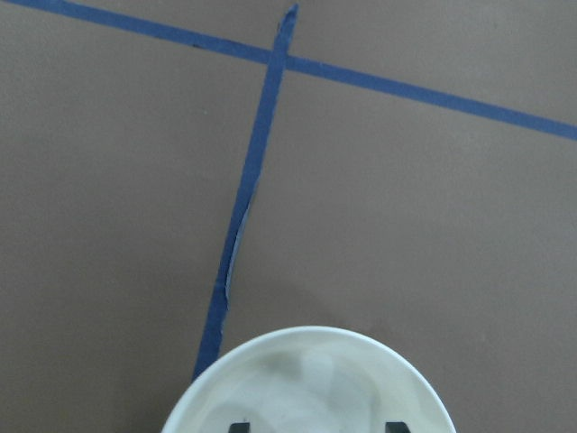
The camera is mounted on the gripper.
(1) point (202, 320) further than 5.3 in from cam
True or false?
Solution: true
(2) Quick one: point (115, 308) nearer the lens than point (300, 71)? True or false?
Solution: true
(3) What's the range from the camera to point (7, 331)? No need to be exact.
Solution: 8 in
